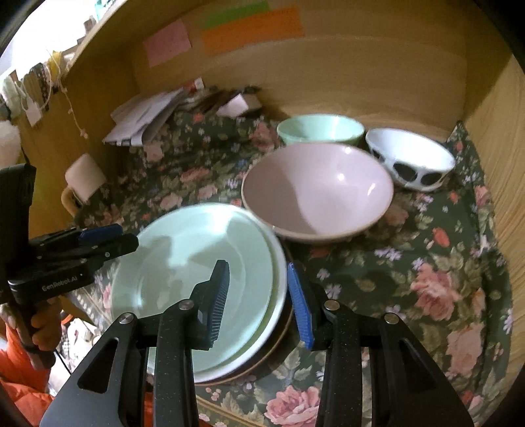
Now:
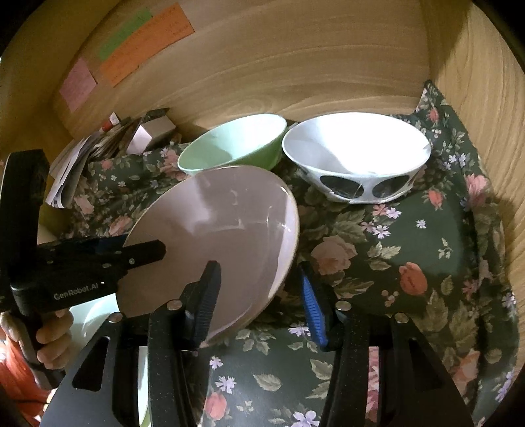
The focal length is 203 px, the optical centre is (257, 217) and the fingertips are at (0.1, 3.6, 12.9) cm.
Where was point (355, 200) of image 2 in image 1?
[409, 183]
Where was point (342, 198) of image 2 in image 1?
[401, 182]
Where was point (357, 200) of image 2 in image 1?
[410, 184]
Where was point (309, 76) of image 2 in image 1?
[380, 97]
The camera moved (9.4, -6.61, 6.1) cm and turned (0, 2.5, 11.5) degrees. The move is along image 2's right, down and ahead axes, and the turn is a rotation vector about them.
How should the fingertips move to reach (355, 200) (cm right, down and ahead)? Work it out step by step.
Match in image 1: (409, 183)
Lens distortion: too large to triangulate
Estimated depth ≈ 15.1 cm
Right of the camera ≈ 8.0 cm
Down from the camera ≈ -1.4 cm
From the fingertips = (right, down, depth) - fingertips = (8.0, -1.4, 15.1) - (0.1, 3.6, 12.9) = (7.9, -5.0, 2.2) cm
If I closed now, would that point be between the fingertips? no
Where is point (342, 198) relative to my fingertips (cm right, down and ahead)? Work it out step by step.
Match in image 1: (401, 182)
Lens distortion: too large to triangulate
Estimated depth ≈ 15.6 cm
Right of the camera ≈ 7.0 cm
Down from the camera ≈ -1.6 cm
From the fingertips = (right, down, depth) - fingertips = (7.0, -1.6, 15.6) - (0.1, 3.6, 12.9) = (6.9, -5.2, 2.7) cm
If I closed now, would that point be between the fingertips? no
